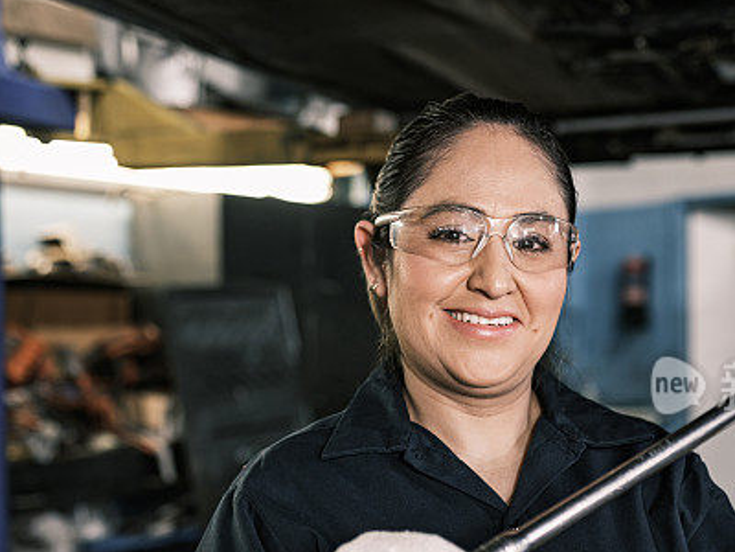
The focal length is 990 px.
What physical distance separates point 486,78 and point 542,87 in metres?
0.14

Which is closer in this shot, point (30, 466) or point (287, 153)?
point (287, 153)

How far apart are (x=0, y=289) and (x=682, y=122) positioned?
155cm

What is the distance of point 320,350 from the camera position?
4088 millimetres

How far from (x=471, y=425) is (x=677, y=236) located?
4998 millimetres

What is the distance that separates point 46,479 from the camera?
9.53ft

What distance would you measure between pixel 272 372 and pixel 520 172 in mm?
2504

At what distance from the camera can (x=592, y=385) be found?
19.9 feet

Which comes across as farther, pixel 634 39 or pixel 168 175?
pixel 168 175

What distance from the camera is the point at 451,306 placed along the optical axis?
44.6 inches

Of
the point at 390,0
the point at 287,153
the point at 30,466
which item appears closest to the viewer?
the point at 390,0

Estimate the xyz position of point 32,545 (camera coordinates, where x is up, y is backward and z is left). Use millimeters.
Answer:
(-816, -2897, 1021)

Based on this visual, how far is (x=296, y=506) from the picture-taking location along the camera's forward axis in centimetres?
109

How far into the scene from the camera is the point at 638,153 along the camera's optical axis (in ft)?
7.76

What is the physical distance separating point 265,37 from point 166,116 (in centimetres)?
47

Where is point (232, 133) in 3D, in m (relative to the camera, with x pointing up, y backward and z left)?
(0.31, -2.19, 0.30)

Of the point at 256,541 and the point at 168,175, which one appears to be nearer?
the point at 256,541

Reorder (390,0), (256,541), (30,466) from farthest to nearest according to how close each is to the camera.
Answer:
(30,466) > (390,0) > (256,541)

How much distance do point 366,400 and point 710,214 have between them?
206 inches

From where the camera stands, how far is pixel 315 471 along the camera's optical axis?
1129 millimetres

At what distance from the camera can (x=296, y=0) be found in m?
1.62

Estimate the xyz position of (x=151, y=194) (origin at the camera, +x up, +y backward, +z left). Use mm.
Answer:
(355, -4367, 950)

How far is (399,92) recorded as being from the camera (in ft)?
7.28
